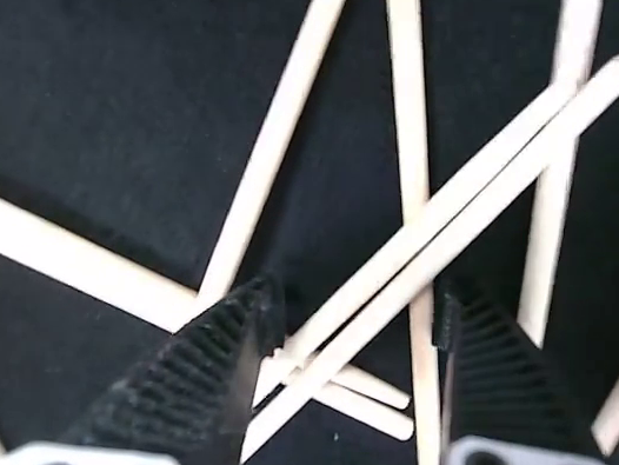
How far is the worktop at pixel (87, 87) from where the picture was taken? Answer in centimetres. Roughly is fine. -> 12 centimetres.
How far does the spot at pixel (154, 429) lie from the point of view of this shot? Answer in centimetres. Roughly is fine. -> 9 centimetres.
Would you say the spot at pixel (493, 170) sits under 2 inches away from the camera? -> No.
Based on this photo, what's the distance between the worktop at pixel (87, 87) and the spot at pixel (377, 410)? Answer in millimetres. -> 100 millimetres.
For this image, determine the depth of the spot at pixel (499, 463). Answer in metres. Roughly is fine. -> 0.08 metres.
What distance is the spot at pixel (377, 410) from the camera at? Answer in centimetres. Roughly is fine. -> 13 centimetres.
